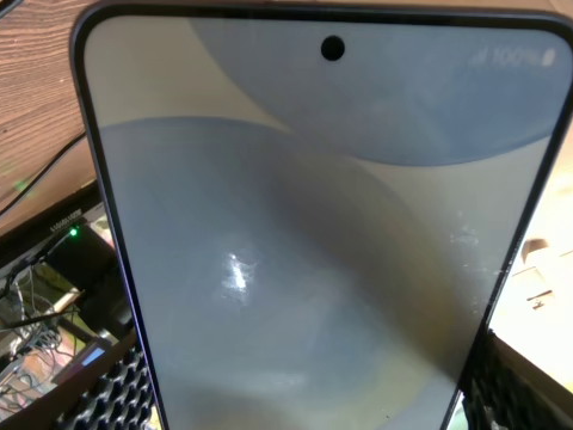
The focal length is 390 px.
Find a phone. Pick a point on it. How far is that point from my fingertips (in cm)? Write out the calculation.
Where the fingertips would meet: pixel (294, 353), depth ≈ 9.5 cm
Phone: pixel (327, 137), depth ≈ 6.3 cm
Ahead = object depth - fingertip depth = 6.3 - 9.5 = -3.2 cm
Right of the fingertips ≈ 0.6 cm
Down from the fingertips ≈ -4.6 cm
Distance = √(ahead² + right² + down²) = √((-3.2)² + 0.6² + (-4.6)²) = 5.6 cm
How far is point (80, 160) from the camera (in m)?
0.40
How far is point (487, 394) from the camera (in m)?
0.08
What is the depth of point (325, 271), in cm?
7.5
